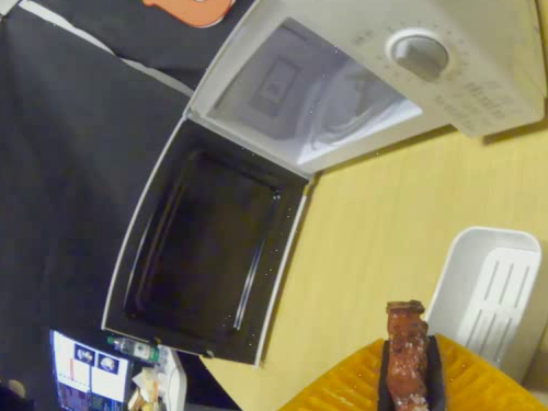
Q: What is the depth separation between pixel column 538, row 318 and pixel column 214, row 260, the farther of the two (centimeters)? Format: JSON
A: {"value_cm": 33.7}
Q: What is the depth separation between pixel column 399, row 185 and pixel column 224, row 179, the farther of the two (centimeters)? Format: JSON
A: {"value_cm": 14.1}
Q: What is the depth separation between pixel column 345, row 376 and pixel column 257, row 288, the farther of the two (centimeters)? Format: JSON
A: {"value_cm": 39.2}
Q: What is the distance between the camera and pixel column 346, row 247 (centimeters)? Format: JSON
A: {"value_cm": 40.9}
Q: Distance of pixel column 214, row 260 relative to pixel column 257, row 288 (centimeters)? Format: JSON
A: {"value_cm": 7.7}
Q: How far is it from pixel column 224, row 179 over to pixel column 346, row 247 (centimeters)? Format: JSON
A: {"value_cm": 21.2}
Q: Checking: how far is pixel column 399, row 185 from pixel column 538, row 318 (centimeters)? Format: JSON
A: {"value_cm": 24.1}
